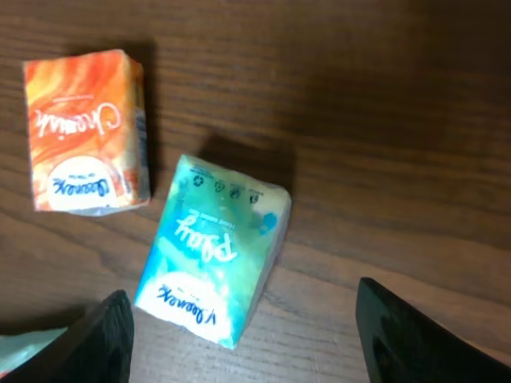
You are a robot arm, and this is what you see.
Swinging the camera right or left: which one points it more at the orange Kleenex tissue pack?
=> Left
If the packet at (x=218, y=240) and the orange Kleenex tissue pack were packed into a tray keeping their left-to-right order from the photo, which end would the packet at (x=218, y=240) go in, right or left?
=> Right
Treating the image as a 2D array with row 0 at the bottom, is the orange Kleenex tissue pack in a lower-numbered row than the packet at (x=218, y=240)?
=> No
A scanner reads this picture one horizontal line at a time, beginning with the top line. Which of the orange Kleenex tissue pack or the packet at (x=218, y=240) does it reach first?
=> The orange Kleenex tissue pack
